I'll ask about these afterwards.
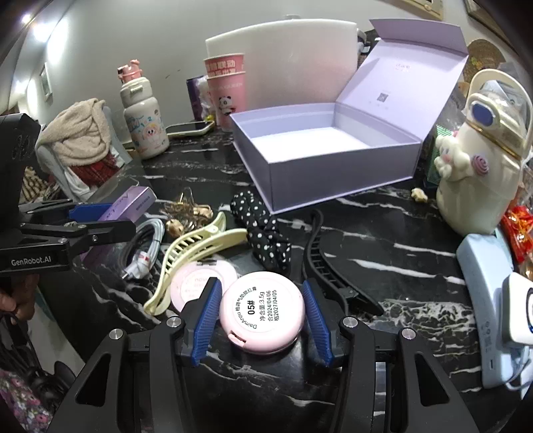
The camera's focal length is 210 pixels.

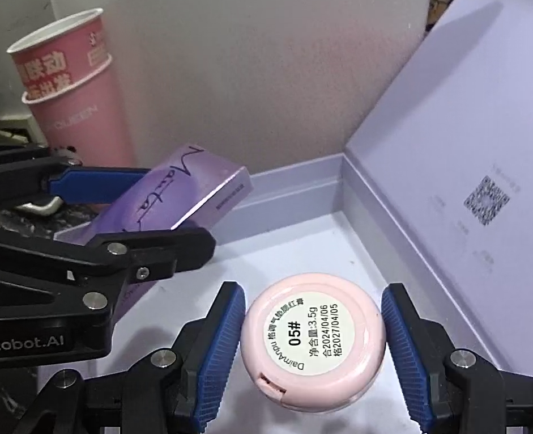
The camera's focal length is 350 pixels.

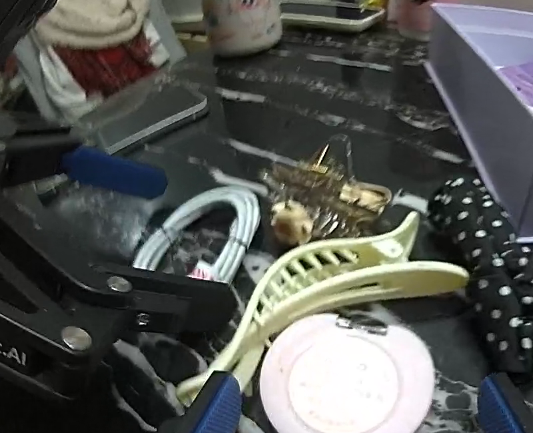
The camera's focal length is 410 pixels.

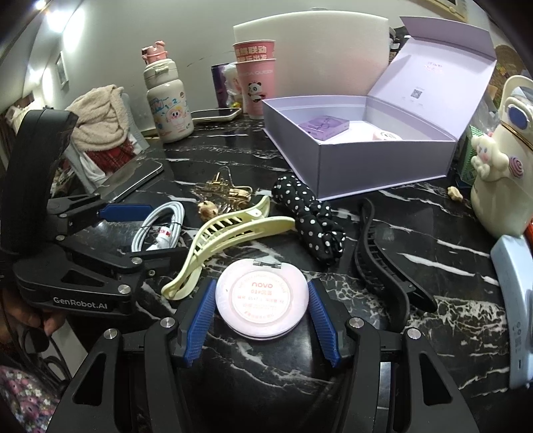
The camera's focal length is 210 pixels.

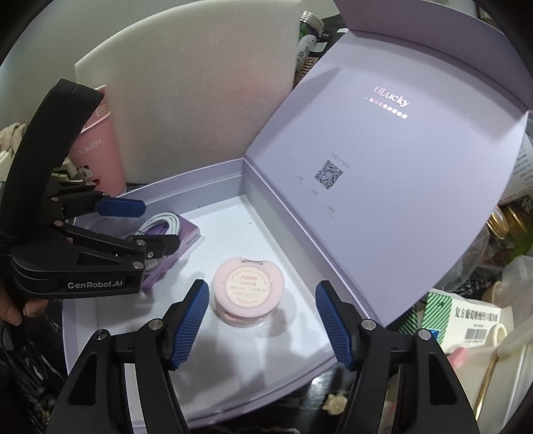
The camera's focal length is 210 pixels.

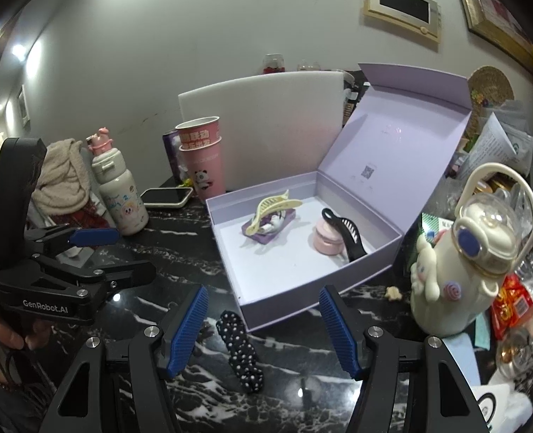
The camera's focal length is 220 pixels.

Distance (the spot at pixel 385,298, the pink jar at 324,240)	12 cm.
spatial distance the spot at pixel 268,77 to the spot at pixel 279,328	40 cm.
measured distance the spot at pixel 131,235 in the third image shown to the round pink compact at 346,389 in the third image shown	14 cm.
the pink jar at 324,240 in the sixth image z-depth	30 cm.
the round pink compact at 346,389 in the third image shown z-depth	11 cm.
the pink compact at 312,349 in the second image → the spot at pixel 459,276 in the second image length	9 cm.
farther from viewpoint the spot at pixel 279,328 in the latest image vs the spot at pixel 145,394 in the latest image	The spot at pixel 279,328 in the latest image.
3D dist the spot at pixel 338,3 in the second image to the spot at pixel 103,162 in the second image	22 cm.
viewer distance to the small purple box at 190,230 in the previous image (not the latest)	21 cm.
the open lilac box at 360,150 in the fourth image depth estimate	16 cm.
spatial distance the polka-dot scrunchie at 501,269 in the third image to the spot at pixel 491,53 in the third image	27 cm.
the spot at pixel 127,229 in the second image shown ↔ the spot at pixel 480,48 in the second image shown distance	21 cm.
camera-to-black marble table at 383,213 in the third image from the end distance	17 cm.
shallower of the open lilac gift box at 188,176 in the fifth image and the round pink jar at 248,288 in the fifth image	The round pink jar.
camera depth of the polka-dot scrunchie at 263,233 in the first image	16 cm.
